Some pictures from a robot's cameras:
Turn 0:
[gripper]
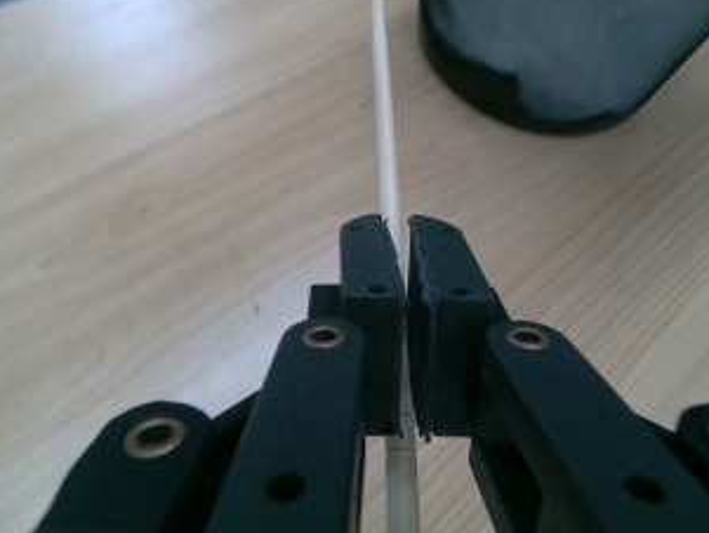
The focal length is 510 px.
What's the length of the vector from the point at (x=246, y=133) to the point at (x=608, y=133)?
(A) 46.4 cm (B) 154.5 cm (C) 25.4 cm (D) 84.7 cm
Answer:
(C)
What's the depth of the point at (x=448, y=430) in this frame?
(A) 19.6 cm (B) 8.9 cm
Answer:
(B)
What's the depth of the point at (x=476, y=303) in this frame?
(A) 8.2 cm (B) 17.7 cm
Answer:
(A)
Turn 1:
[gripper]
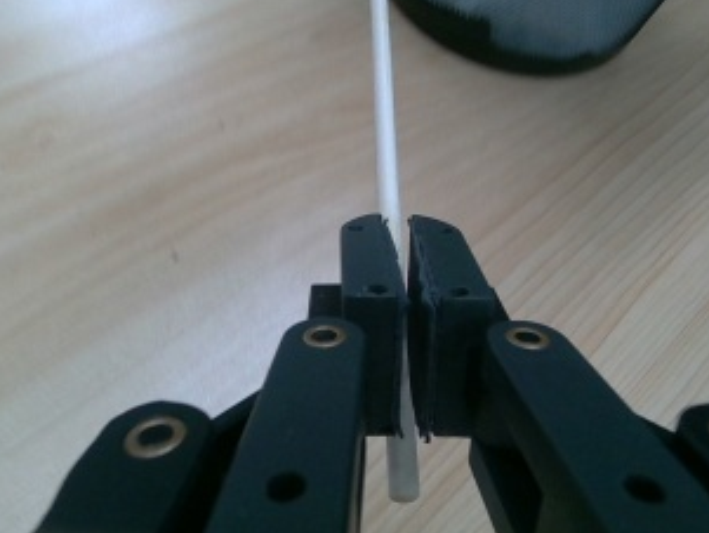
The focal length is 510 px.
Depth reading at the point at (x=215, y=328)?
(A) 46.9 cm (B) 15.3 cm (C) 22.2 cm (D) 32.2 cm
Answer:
(C)
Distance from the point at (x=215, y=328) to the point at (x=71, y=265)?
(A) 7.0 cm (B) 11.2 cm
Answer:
(A)
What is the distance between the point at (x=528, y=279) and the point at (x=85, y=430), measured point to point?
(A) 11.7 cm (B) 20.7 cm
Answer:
(B)
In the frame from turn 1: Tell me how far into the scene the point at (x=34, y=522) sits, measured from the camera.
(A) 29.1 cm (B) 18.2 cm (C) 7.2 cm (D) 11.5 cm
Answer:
(B)
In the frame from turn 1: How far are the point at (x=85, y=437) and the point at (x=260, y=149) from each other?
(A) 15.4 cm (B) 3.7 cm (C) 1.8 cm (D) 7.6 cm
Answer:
(A)
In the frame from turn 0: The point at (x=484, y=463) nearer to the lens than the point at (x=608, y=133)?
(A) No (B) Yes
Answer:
(B)
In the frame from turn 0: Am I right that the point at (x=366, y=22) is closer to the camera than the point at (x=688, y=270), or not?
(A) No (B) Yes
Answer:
(A)
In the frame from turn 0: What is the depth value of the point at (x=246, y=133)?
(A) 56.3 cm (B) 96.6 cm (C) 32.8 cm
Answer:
(C)
